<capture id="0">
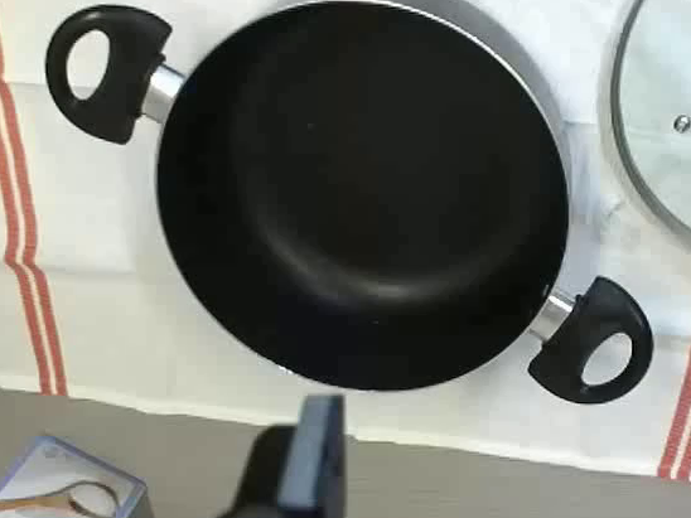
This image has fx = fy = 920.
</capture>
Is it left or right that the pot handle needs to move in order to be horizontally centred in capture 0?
left

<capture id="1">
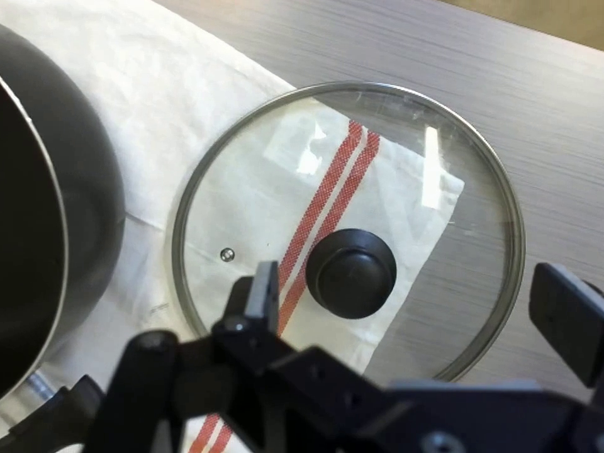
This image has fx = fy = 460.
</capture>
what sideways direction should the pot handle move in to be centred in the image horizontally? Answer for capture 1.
right

